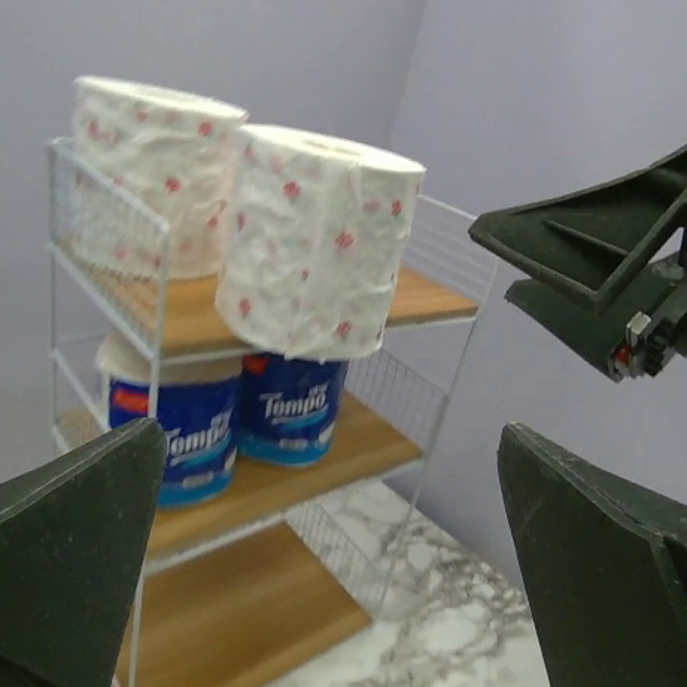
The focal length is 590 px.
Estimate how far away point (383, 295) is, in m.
0.36
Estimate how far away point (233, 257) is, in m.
0.35
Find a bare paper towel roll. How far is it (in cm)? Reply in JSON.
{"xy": [322, 204], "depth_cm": 30.8}
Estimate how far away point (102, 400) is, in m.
0.42
